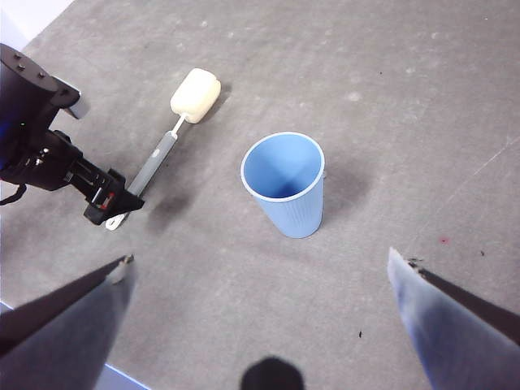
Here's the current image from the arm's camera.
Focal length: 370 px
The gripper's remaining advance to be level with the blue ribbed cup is 10.6 inches.
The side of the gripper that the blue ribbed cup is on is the right.
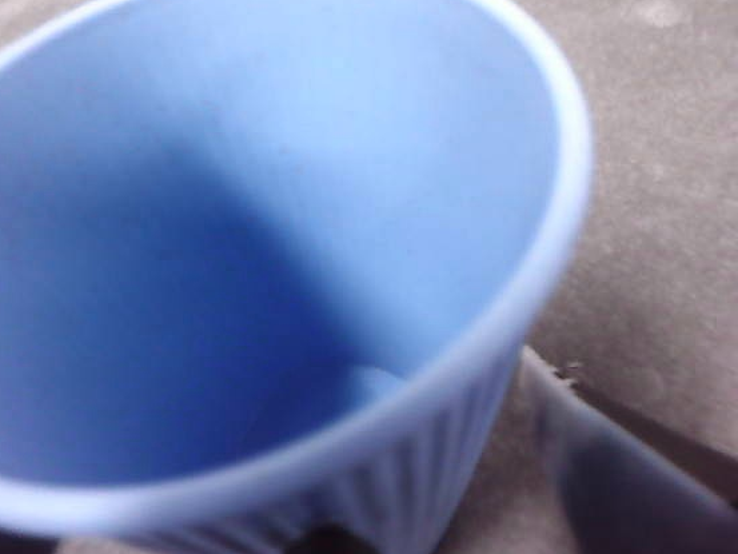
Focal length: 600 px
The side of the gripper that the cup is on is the left.
